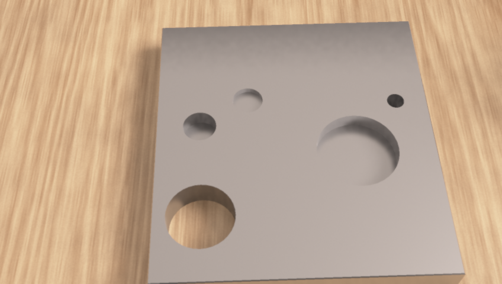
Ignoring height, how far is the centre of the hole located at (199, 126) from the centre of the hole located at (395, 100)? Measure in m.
Approx. 0.105 m
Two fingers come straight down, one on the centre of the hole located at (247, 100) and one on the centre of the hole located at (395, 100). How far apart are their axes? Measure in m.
Approx. 0.079 m
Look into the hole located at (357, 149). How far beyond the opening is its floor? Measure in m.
Approx. 0.009 m
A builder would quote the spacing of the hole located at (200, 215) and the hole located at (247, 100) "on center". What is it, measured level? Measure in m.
Approx. 0.072 m
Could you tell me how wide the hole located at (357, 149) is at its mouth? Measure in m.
Approx. 0.042 m
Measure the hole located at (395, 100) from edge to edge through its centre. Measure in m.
Approx. 0.009 m
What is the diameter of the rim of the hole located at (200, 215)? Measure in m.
Approx. 0.034 m
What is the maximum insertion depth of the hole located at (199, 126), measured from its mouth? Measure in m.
Approx. 0.009 m
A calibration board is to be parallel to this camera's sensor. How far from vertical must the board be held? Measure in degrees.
Approx. 57 deg
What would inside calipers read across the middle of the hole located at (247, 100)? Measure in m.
Approx. 0.016 m
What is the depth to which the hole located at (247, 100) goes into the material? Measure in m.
Approx. 0.003 m
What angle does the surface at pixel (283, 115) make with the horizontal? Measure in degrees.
Approx. 0 deg
